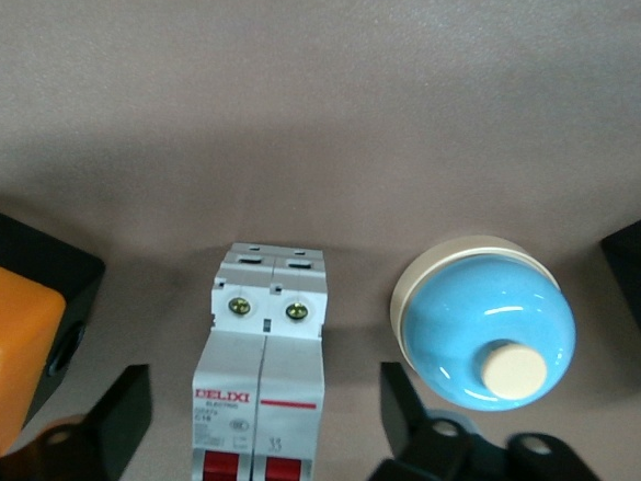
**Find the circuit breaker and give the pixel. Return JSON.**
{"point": [263, 376]}

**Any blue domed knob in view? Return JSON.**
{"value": true}

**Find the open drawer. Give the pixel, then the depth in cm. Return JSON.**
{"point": null, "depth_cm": null}

